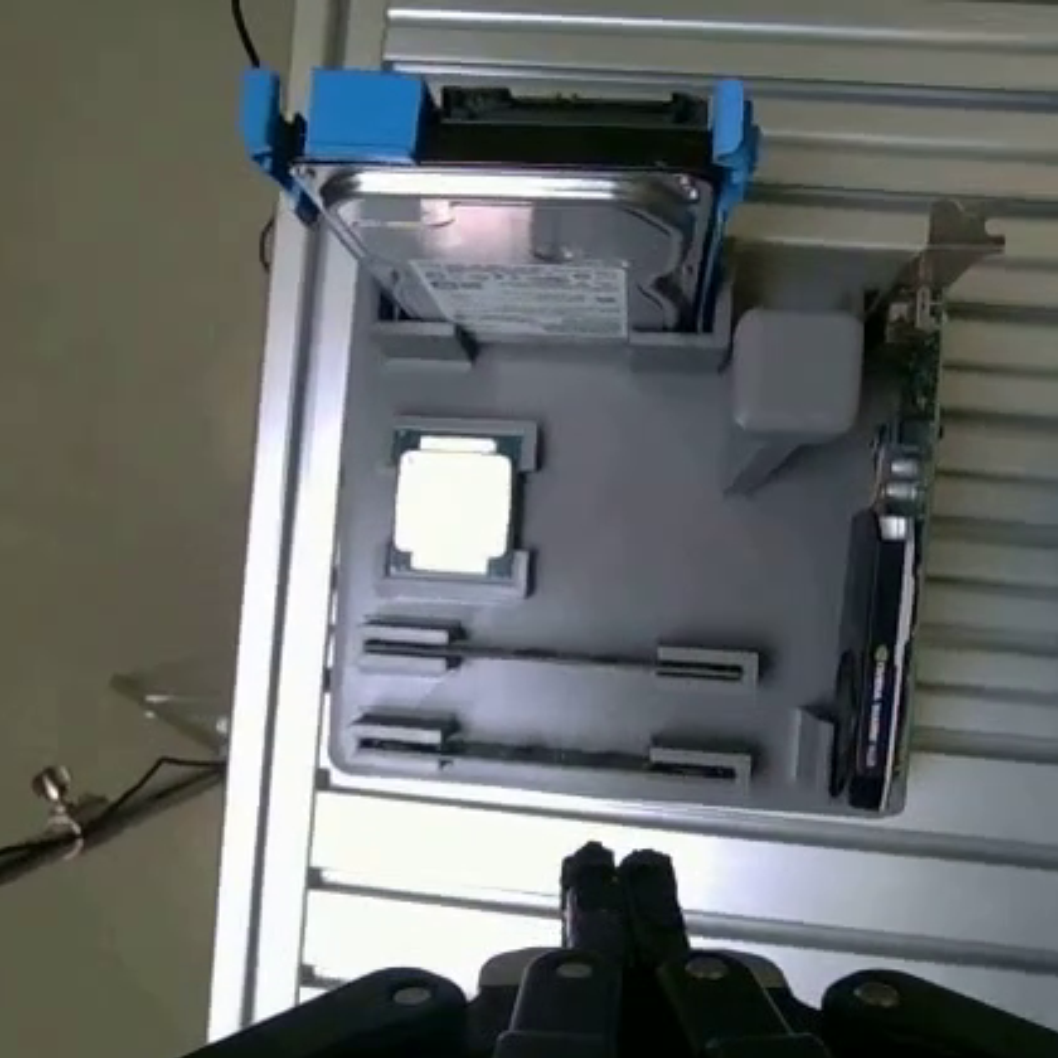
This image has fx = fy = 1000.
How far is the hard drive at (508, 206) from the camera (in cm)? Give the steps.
Physical size: about 11.0 cm
Opposite edges: (296, 201), (729, 213)
Apparent size = sqrt((729 - 296)^2 + (213 - 201)^2) = 433 px
Distance = focal length * physical size / apparent size = 1000 * 11.0 / 433 = 25.4 cm
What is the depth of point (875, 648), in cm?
29.1
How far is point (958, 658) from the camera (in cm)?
36.3
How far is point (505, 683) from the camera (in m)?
0.371
